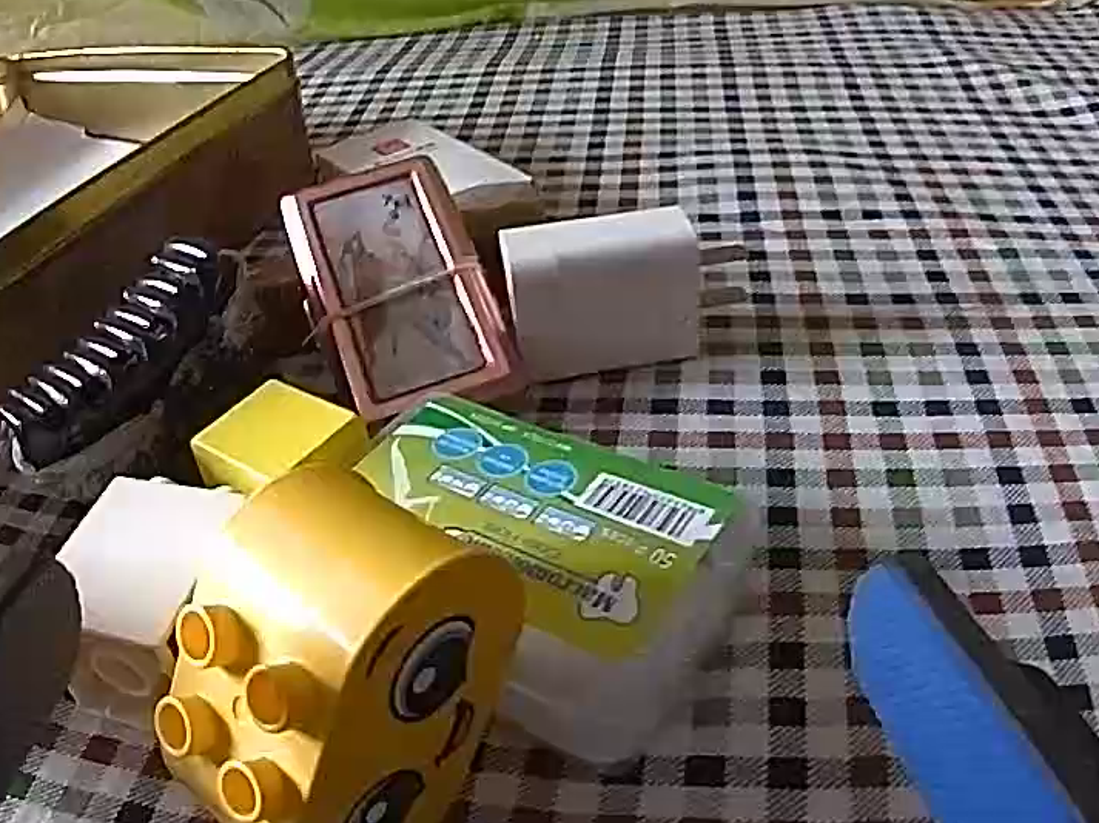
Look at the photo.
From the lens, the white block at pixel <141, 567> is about 15.5 cm away.
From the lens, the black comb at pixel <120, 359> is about 20.1 cm away.
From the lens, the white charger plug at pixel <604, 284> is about 22.2 cm away.
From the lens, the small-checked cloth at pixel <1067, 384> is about 20.4 cm away.
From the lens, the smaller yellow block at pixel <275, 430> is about 18.9 cm away.
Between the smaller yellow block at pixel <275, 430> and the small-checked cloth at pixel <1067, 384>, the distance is 19.2 cm.
